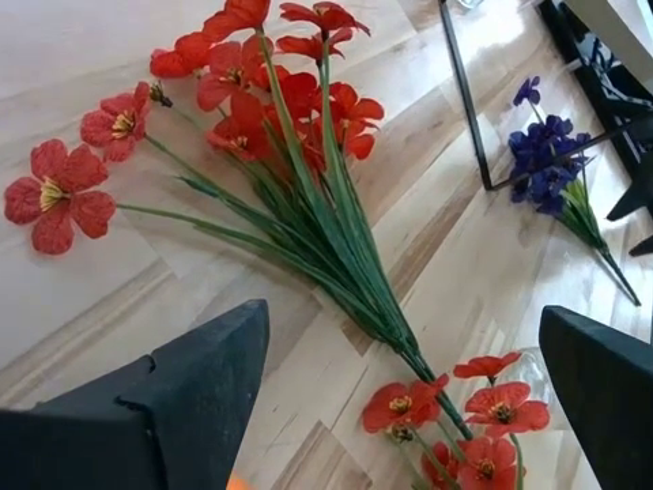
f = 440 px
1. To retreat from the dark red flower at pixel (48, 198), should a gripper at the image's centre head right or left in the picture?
right
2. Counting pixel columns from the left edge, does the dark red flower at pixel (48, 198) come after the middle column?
no
